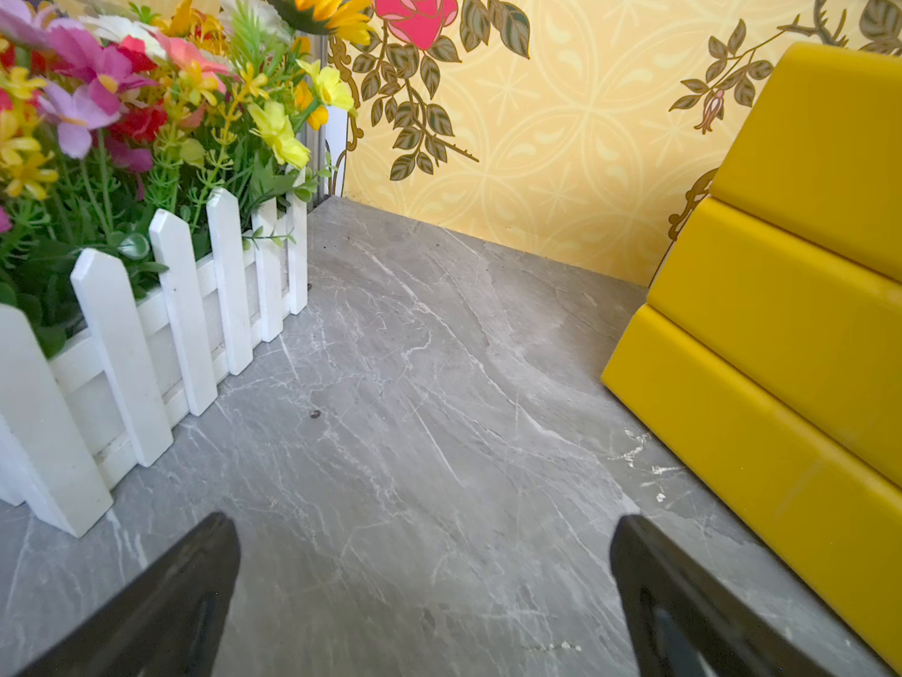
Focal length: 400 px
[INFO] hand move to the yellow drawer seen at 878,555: Right 0.221 m, then down 0.095 m, then forward 0.057 m
